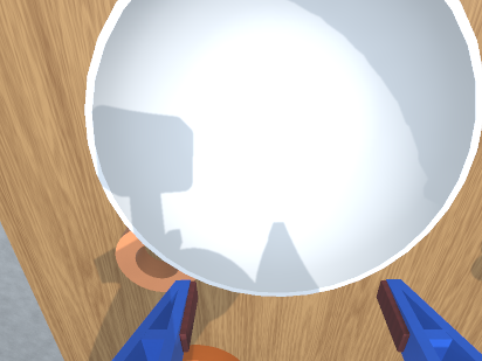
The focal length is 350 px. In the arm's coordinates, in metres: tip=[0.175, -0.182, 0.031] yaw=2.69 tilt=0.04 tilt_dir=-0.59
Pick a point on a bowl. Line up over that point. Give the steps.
Bowl: pixel (284, 112)
Where the gripper would land: (280, 145)
Gap right in the picture ≈ 0.002 m
Gap up in the picture ≈ 0.019 m
Picture right, in the arm's axes = (cos(yaw), sin(yaw)) = (cos(2.69), sin(2.69)) = (-0.900, 0.436)
Picture up, in the arm's axes = (-sin(yaw), cos(yaw)) = (-0.436, -0.900)
Move = gap right × picture right + gap up × picture up = 0.002 × (-0.900, 0.436) + 0.019 × (-0.436, -0.900) = (-0.010, -0.016) m
Target = tip + move = (0.175, -0.182) + (-0.010, -0.016) = (0.165, -0.198) m
Distance to move = √((-0.010)² + (-0.016)²) = 0.019 m
Lined up to begin with (within 0.02 m)? 0.019 < 0.02, so yes
